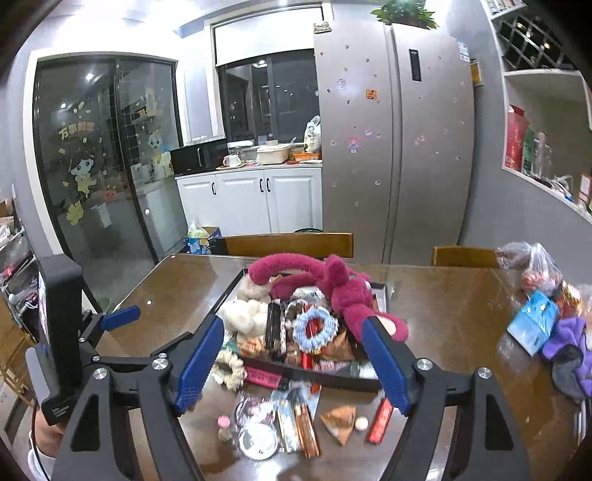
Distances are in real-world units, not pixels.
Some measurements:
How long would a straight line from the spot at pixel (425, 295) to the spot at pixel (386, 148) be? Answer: About 0.909 m, straight-line.
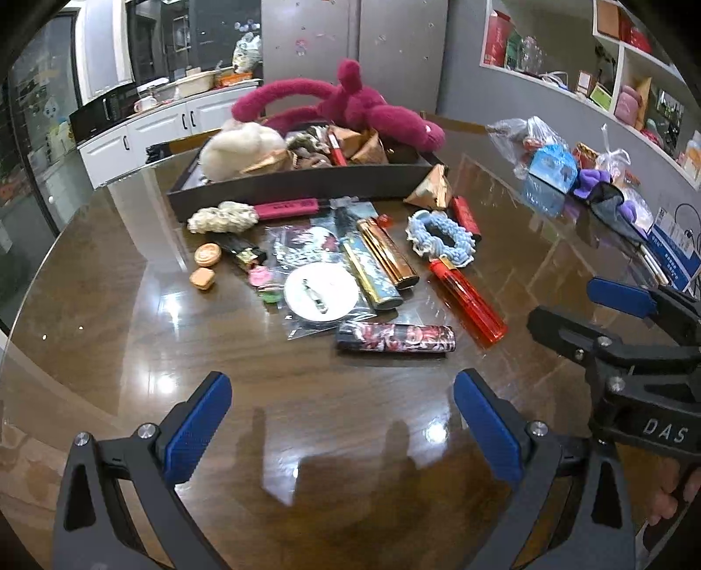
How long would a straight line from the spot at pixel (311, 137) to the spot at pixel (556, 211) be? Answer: About 0.397 m, straight-line.
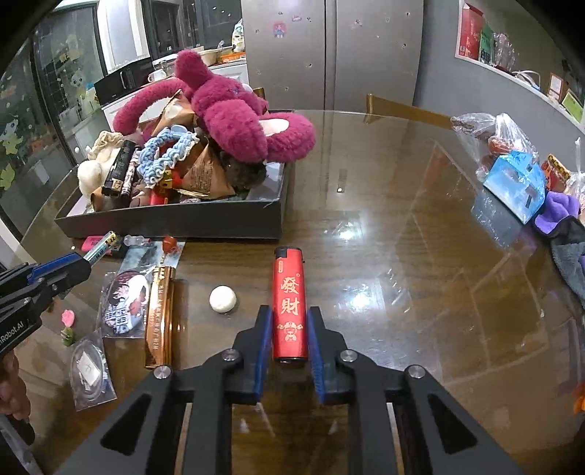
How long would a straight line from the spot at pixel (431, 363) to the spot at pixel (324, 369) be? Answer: About 0.103 m, straight-line.
